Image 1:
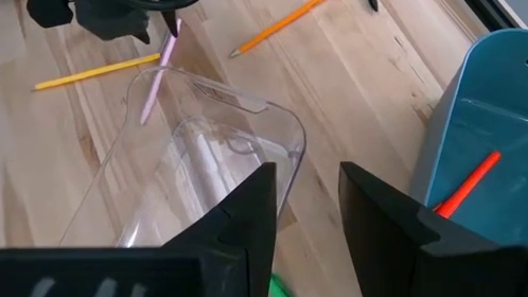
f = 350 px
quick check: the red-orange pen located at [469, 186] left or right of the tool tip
Right.
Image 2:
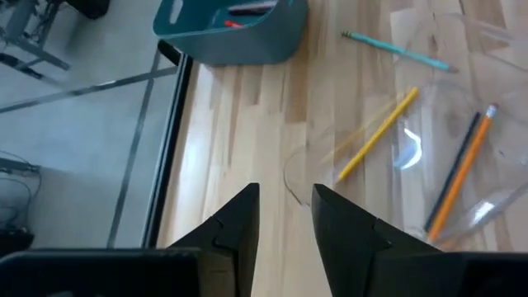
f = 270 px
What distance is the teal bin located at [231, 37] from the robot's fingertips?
~15.2 in.
